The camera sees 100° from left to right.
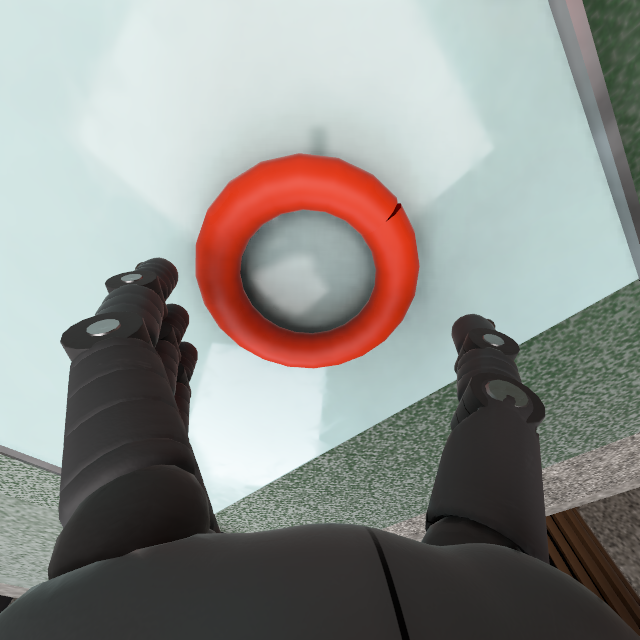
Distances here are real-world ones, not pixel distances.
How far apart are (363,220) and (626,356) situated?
0.895 feet

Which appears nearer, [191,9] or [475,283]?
[191,9]

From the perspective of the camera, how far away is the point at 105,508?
35 millimetres

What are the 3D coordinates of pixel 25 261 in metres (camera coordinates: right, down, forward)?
(-0.189, -0.038, 0.172)

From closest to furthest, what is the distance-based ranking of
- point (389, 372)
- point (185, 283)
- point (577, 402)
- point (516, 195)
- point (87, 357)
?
point (87, 357), point (516, 195), point (185, 283), point (389, 372), point (577, 402)

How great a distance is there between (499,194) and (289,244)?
0.411 feet

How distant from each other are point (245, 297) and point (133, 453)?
0.447ft

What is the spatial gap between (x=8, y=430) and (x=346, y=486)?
0.364 metres

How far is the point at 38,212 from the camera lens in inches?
6.16

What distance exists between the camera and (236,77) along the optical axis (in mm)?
126

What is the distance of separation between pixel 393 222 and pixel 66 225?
0.191m

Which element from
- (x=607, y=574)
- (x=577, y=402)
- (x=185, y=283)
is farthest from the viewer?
(x=607, y=574)

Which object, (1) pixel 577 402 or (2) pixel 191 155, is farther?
(1) pixel 577 402

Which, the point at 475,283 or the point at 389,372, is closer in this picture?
the point at 475,283

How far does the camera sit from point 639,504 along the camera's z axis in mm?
1192

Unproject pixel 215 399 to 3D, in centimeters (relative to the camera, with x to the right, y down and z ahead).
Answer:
(-9.4, 7.2, 24.1)

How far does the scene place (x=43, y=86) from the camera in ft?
0.416

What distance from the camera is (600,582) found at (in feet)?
1.884

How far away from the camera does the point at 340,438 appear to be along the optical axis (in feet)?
0.896

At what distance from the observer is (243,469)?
0.302 m

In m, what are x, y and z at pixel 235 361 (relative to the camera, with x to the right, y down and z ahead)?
(-0.069, 0.034, 0.218)

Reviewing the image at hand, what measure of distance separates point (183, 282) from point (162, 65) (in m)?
0.110

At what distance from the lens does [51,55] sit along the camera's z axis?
121 mm
